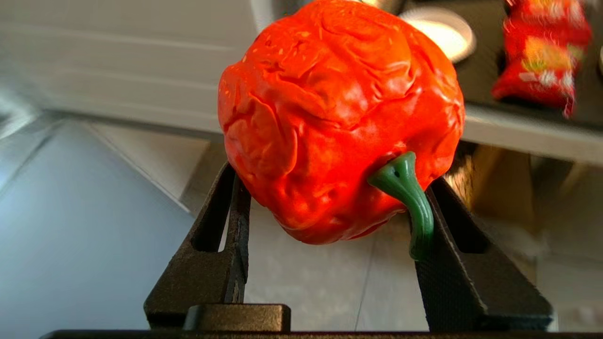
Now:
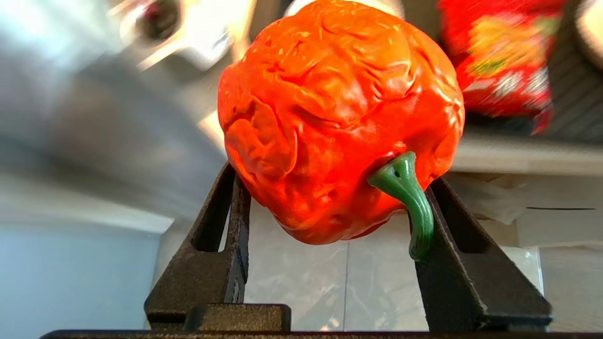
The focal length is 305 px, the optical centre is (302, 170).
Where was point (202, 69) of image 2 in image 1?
hidden
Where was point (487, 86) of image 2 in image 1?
[534, 79]
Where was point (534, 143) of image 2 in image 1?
[563, 127]
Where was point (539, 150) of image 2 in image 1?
[566, 132]
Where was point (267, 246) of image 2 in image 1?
[291, 252]
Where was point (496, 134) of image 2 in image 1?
[535, 117]
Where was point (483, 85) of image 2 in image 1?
[531, 78]
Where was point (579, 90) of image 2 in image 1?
[600, 100]
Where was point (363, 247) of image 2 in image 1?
[381, 274]
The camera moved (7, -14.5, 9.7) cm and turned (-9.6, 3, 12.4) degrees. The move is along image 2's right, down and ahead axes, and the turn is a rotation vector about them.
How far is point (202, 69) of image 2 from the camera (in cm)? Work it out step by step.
Same point in image 1: hidden, so can't triangulate
Depth ≈ 30.0 cm
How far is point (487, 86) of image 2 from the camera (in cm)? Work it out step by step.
Same point in image 1: (534, 79)
Lens distortion: small
Without the rotation = (534, 79) rotated by (9.6, -3, -12.4) degrees = (496, -25)
Shift in y = -25 − 86 = -111 px
Pixels from centre = -25 − 170 = -195 px
Depth = (focal length × move down − pixels from centre × move ahead) ÷ shift = (305 × (-14.5) − (-195) × 9.7) ÷ (-111) = (-4422.5 − (-1891.5)) ÷ (-111) = -2531 ÷ (-111) = 22.8 cm
